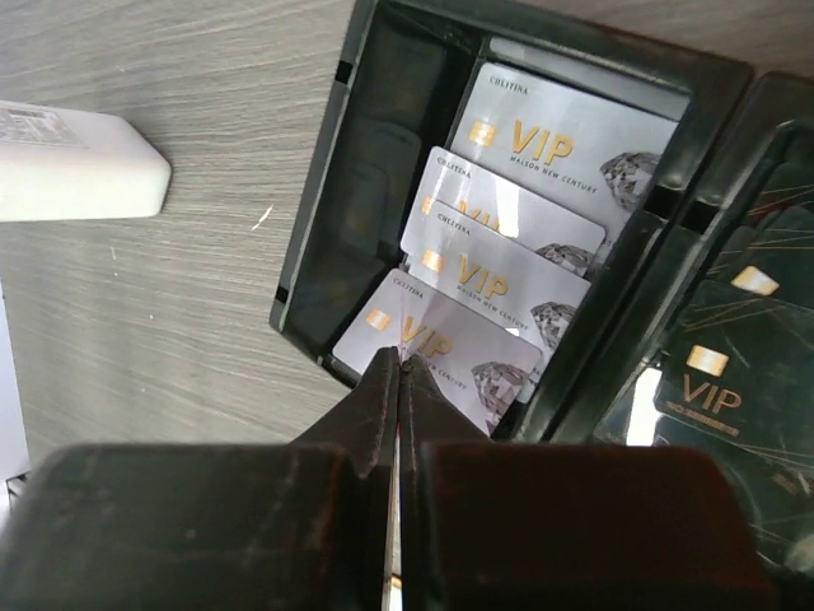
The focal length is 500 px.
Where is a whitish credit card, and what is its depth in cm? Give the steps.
Position in the image: (478, 363)
Opposite edges: (361, 311), (514, 399)
Apparent size = √((514 − 361)² + (399 − 311)²) = 177 px
Real size ≈ 8.5 cm
Depth = focal length × real size / apparent size = 500 × 8.5 / 177 = 24.0 cm
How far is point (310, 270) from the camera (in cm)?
20.8
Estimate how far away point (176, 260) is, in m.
0.369
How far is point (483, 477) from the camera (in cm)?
3.3
